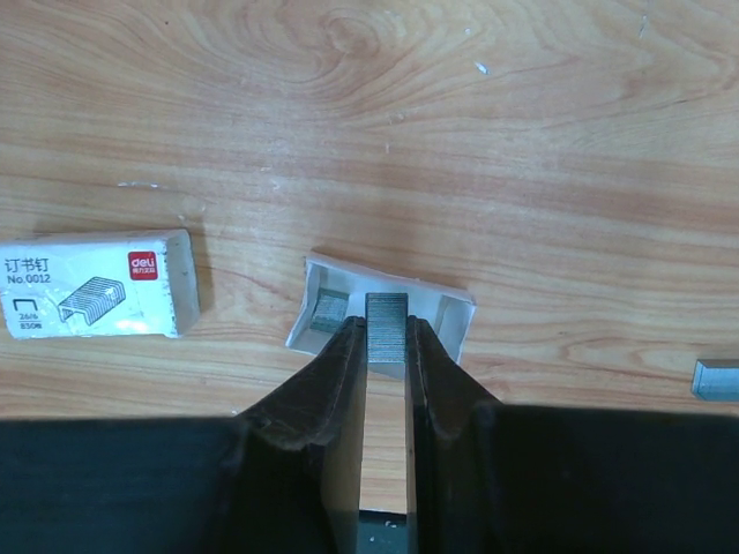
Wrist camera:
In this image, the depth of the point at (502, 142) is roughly 15 cm.
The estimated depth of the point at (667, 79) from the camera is 14 cm.
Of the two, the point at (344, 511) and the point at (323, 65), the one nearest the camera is the point at (344, 511).
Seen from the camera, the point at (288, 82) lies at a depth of 15 cm.
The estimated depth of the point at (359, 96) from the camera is 15 cm.
